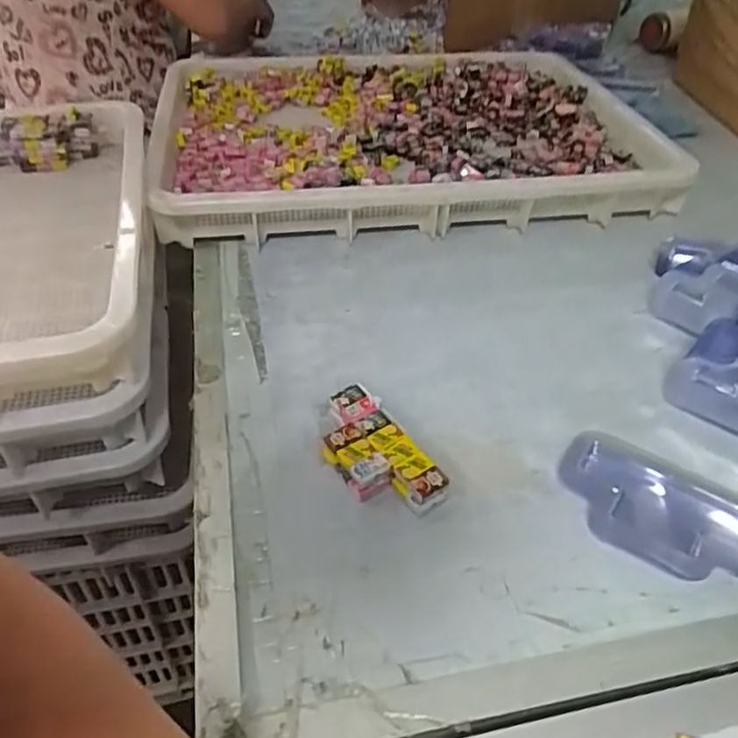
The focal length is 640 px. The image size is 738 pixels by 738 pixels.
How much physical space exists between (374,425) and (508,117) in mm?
632

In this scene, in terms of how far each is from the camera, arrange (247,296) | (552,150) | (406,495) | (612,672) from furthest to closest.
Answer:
1. (552,150)
2. (247,296)
3. (406,495)
4. (612,672)

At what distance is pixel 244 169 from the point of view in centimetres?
77.0

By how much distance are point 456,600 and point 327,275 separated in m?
0.371

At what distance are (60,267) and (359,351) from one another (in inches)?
12.49

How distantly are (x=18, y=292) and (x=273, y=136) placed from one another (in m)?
0.410

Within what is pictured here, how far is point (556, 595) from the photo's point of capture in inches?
15.83

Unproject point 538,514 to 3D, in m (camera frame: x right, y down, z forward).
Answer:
(0.119, 0.102, 0.448)

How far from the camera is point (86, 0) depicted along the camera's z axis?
0.907 metres

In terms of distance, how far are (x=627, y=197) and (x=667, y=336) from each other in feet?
0.717

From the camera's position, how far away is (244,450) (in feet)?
1.605

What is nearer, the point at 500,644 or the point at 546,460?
the point at 500,644

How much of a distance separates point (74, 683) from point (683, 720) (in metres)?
0.307

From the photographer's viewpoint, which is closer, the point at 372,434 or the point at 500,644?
the point at 500,644

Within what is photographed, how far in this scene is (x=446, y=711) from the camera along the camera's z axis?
0.347m

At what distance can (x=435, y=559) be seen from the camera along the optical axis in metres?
0.419

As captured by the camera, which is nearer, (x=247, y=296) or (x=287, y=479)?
(x=287, y=479)

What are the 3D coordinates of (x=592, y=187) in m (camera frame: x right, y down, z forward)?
(0.250, -0.204, 0.719)

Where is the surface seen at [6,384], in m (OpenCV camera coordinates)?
(-0.273, 0.012, 0.483)

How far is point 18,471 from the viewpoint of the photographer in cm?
52.7

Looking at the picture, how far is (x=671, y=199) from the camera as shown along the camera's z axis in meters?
0.771

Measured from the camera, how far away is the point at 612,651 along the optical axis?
0.375m

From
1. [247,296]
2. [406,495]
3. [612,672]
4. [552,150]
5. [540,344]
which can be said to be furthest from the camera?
[552,150]
